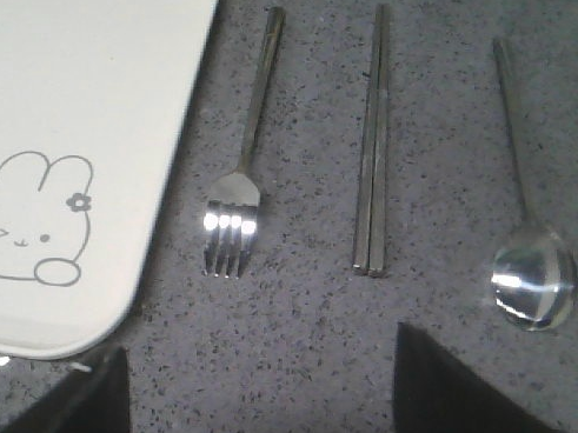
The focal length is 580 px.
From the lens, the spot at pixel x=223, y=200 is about 0.280m away.
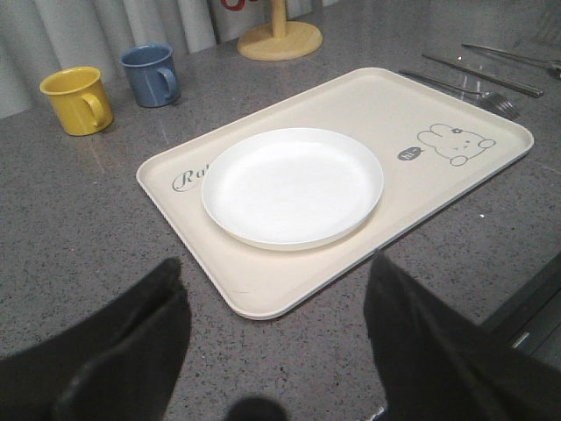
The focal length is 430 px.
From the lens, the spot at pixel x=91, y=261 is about 0.405m away.
